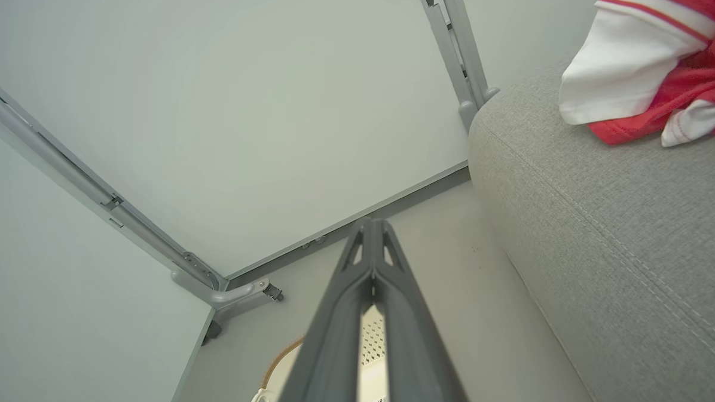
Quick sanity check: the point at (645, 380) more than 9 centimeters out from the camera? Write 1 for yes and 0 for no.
1
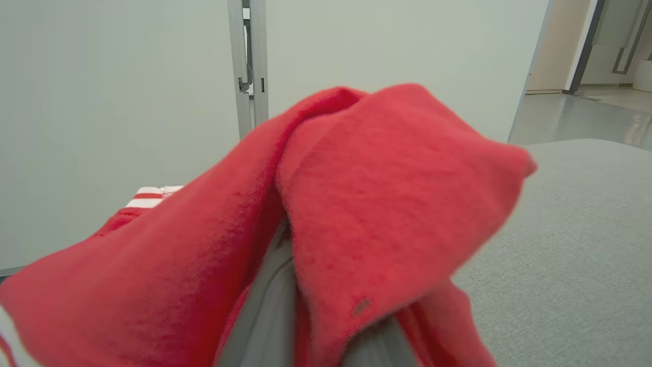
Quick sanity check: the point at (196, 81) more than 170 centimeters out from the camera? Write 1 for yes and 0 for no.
0
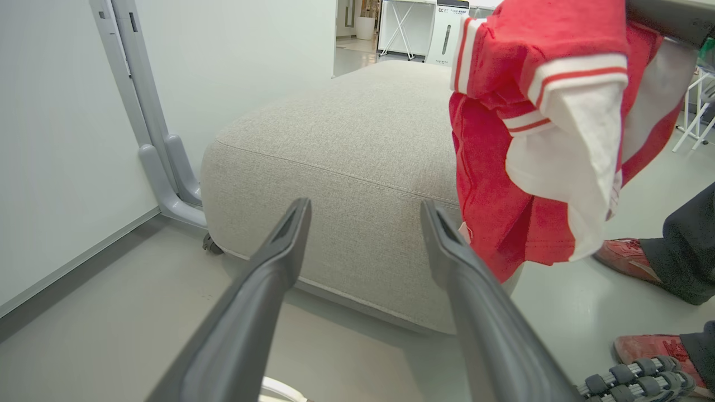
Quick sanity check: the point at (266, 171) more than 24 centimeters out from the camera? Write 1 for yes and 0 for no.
1
